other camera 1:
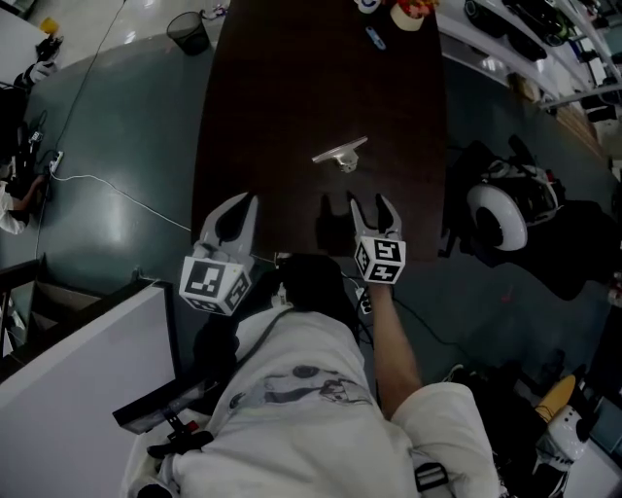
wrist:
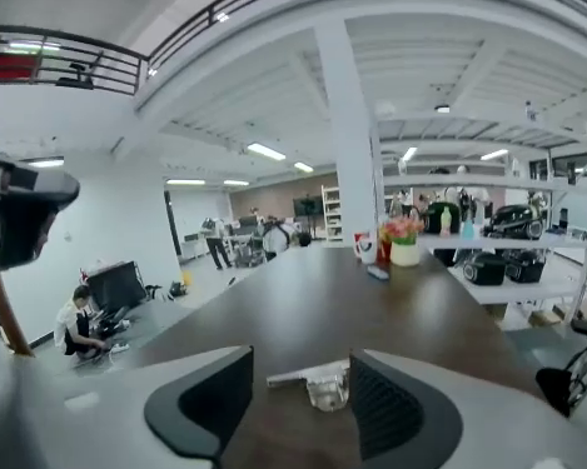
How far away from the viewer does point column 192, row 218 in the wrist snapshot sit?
From where the picture was taken, point column 192, row 218 in the wrist snapshot is about 5.22 m away.

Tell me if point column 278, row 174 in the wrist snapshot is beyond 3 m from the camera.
yes

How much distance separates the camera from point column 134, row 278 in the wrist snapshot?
The depth of point column 134, row 278 in the wrist snapshot is 2.30 m.

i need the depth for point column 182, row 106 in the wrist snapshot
The z-distance from the camera to point column 182, row 106 in the wrist snapshot is 1.68 m.

